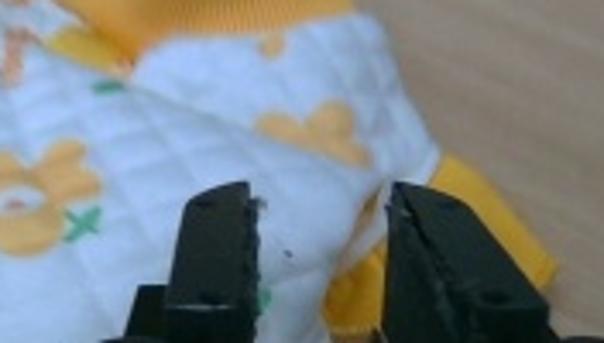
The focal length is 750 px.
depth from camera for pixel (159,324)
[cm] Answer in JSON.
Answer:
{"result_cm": 8}
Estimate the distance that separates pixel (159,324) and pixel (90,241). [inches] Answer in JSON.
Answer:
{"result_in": 1}
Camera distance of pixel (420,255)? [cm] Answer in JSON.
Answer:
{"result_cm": 9}
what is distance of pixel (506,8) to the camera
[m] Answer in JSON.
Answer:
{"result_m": 0.22}
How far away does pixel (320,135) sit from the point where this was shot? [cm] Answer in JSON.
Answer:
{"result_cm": 15}
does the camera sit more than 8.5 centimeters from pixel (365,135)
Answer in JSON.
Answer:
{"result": true}
